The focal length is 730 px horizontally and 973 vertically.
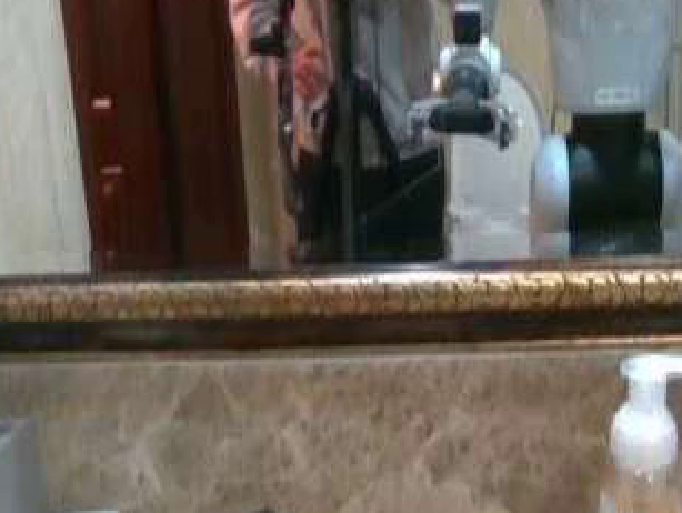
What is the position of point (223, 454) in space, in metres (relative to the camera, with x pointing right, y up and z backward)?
(-0.072, -0.093, -0.453)

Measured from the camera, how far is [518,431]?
419 mm

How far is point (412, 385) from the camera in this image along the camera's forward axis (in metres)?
0.426

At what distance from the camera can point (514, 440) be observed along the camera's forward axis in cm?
42.0

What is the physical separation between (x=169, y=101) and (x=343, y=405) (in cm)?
110.7

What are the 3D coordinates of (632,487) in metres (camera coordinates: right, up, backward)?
(0.142, -0.084, -0.333)

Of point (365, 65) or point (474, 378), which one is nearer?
point (474, 378)

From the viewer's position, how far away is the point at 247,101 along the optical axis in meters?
1.430

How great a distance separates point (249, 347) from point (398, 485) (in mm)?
111

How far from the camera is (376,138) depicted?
3.811 ft

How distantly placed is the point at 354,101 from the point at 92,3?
55.6cm

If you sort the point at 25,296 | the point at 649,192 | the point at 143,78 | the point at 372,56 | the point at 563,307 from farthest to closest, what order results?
the point at 143,78 > the point at 372,56 > the point at 649,192 > the point at 25,296 > the point at 563,307

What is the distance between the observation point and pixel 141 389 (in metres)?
0.456

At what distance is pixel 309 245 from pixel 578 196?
20.13 inches

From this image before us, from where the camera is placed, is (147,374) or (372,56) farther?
(372,56)

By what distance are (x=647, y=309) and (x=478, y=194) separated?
136.4cm

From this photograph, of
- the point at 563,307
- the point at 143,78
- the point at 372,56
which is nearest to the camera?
the point at 563,307

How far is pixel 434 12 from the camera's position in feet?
3.671

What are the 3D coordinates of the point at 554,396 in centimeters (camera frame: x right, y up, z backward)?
(12.7, -6.2, -41.2)

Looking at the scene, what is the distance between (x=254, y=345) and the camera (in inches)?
17.43

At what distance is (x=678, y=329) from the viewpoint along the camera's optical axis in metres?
0.395

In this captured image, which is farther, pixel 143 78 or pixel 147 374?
pixel 143 78

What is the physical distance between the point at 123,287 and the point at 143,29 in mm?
1026
